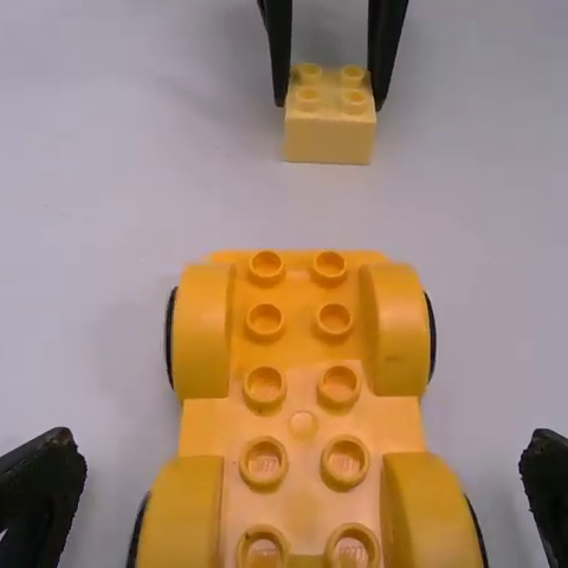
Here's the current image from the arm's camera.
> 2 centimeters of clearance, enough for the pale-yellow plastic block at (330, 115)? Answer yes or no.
No
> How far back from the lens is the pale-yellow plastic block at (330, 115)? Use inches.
6.4 inches
